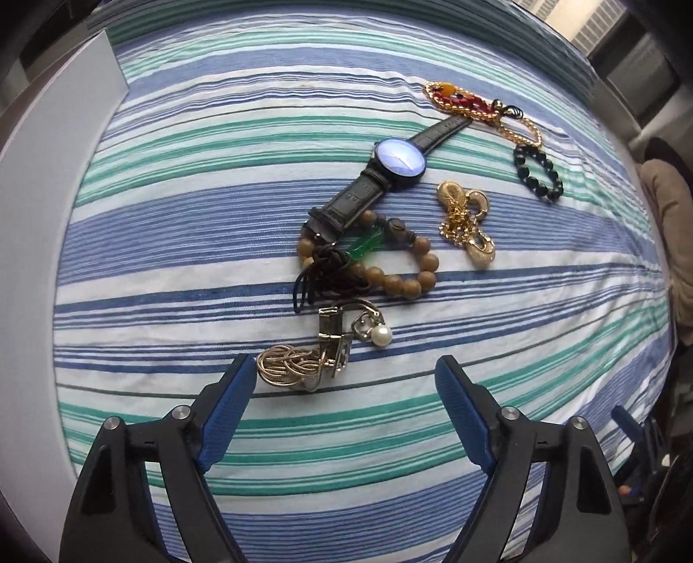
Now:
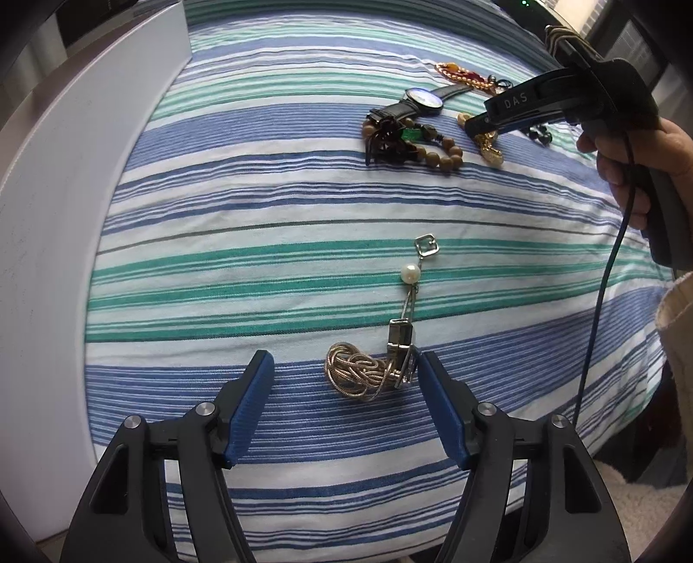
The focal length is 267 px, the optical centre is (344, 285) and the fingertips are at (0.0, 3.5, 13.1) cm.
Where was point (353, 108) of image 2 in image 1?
[294, 192]
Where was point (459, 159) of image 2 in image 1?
[431, 276]
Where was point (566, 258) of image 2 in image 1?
[546, 377]
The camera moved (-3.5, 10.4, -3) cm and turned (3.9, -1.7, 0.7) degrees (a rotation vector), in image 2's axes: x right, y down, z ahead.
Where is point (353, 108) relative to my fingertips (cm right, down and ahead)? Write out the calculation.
Match in image 1: (294, 192)
Lens distortion: too large to triangulate
Estimated depth ≈ 19.2 cm
Right of the camera ≈ 0.7 cm
Down from the camera ≈ -15.2 cm
Offset = (right, down, depth) - fingertips = (0.7, -15.2, 19.2) - (0.0, 3.5, 13.1) = (0.7, -18.7, 6.1) cm
Between the fingers? no
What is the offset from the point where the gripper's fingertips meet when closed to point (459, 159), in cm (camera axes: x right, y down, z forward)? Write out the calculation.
Match in image 1: (431, 276)
Lens distortion: too large to triangulate
Estimated depth ≈ 17.5 cm
Right of the camera ≈ 8.9 cm
Down from the camera ≈ -9.8 cm
Offset = (right, down, depth) - fingertips = (8.9, -9.8, 17.5) - (0.0, 3.5, 13.1) = (8.9, -13.3, 4.4) cm
Between the fingers? no
